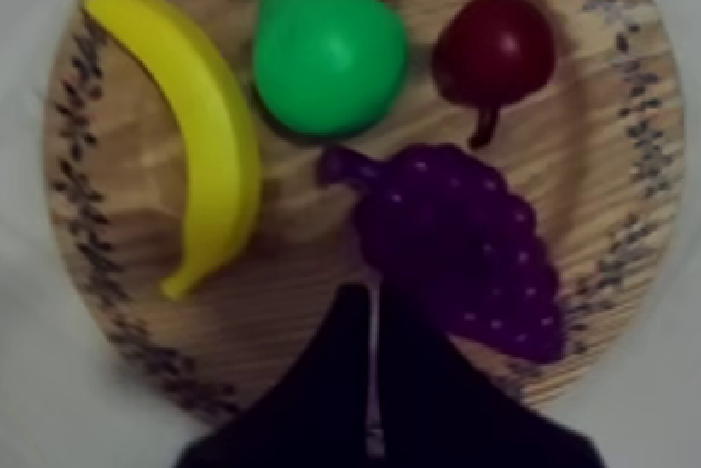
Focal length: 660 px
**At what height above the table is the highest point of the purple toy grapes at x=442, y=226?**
5 centimeters

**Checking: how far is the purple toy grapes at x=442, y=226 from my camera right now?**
27 centimeters

